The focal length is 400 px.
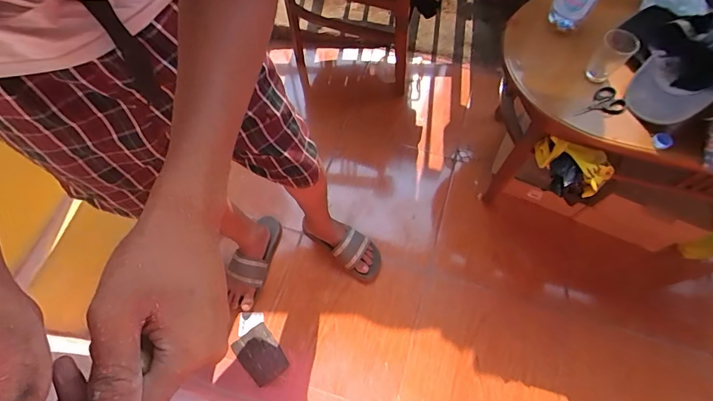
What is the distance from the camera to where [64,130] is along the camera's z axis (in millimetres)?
517

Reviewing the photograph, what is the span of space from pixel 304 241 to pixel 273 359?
0.357m

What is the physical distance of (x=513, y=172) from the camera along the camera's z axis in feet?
4.207

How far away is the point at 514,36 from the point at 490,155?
49.0cm

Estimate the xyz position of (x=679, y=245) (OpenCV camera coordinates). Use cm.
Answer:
(91.4, 12.9, 112.8)

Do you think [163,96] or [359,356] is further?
[359,356]

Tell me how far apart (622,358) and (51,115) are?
140.8 cm

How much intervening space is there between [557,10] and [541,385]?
0.999 metres

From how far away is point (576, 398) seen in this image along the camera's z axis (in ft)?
3.580

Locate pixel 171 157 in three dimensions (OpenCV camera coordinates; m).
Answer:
(-0.118, -0.027, 0.254)

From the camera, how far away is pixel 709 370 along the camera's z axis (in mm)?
1103

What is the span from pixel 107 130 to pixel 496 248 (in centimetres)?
113.1

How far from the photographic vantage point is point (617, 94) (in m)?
0.856

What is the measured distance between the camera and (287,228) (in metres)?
1.286

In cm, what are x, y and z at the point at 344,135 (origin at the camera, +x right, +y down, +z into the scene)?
(-4.7, -25.3, 154.9)

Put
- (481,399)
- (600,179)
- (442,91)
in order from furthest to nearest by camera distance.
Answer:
1. (442,91)
2. (481,399)
3. (600,179)

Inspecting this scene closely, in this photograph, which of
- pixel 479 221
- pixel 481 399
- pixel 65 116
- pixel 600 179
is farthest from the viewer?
pixel 479 221

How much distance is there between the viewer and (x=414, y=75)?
1550 millimetres

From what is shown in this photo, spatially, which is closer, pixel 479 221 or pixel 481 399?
pixel 481 399

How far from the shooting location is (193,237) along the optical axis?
0.237 metres

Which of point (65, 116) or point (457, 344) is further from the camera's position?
point (457, 344)

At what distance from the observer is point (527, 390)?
1.079 meters

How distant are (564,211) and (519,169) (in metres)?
0.201
